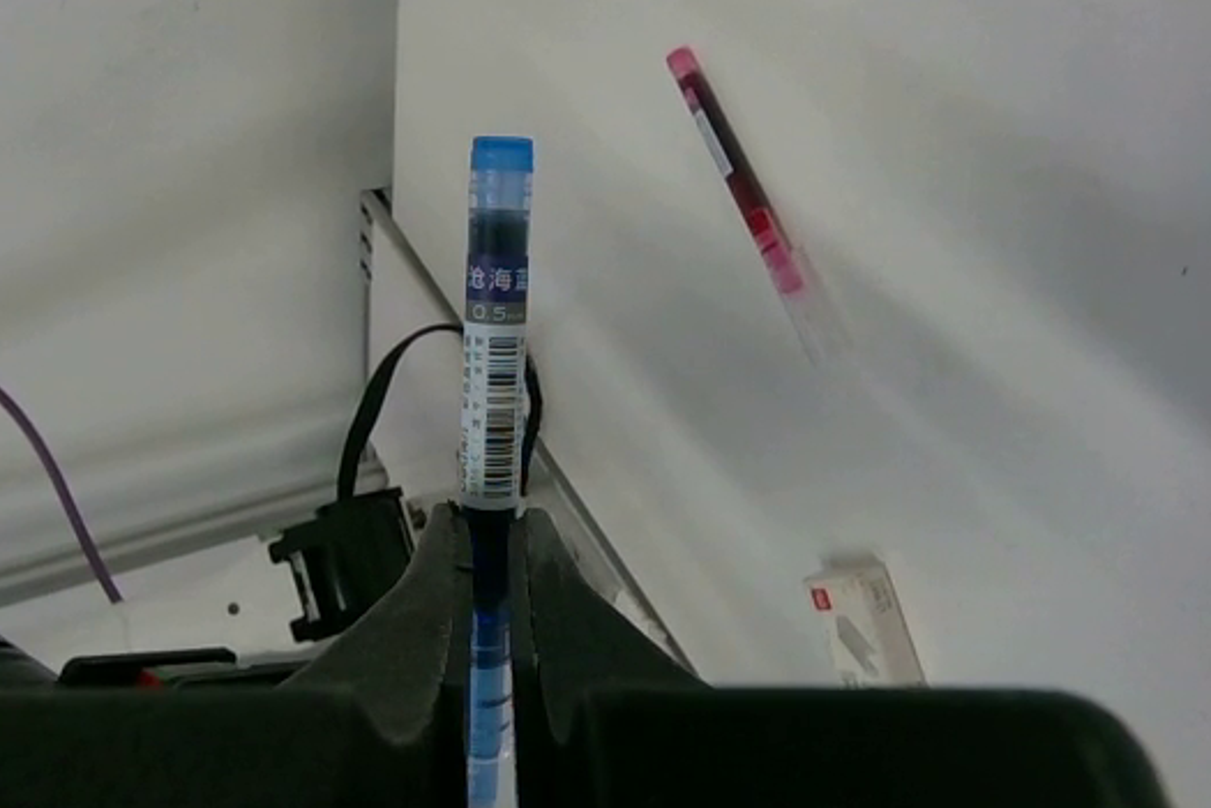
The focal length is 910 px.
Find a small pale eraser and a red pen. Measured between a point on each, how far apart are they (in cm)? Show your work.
Small pale eraser: at (852, 594), depth ≈ 33.4 cm
Red pen: at (785, 262), depth ≈ 33.9 cm
Difference in the image plane ≈ 12.6 cm
Depth difference = 33.9 − 33.4 = 0.5 cm
Straight-line distance = √(difference in the image plane² + depth difference²) = √(12.6² + 0.5²) = 12.6 cm
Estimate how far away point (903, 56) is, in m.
0.27
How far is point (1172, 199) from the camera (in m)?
0.22
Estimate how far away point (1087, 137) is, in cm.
23.1
